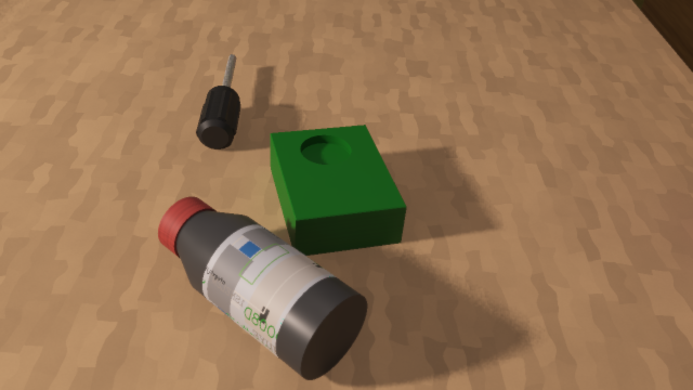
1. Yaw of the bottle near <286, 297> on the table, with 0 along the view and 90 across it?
about 52°
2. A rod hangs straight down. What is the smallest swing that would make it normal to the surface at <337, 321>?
about 90°
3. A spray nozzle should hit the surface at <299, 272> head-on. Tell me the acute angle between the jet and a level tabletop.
about 84°
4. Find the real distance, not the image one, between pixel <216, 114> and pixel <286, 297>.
about 17.6 cm
